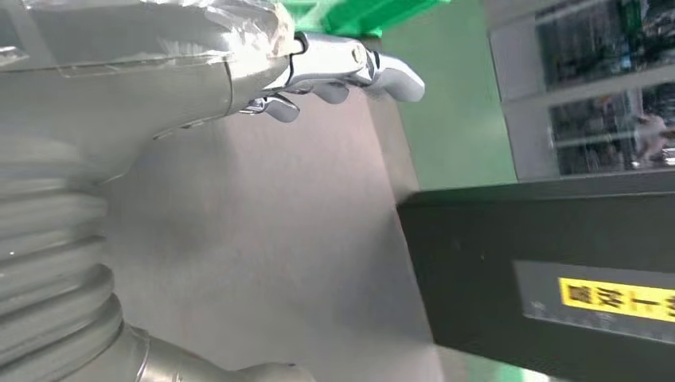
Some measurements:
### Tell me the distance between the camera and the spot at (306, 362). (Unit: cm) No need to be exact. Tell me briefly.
Approximately 22 cm.

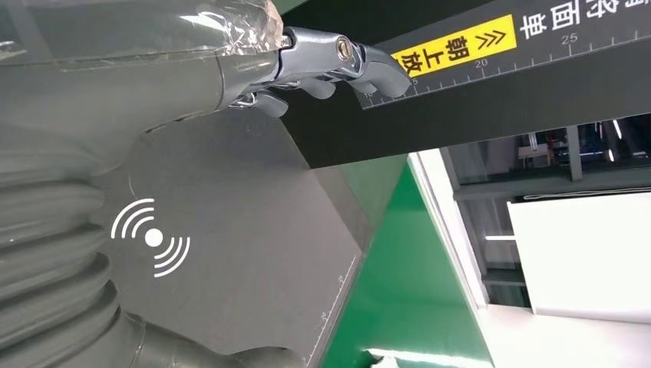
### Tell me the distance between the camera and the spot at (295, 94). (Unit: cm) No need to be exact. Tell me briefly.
Approximately 30 cm.

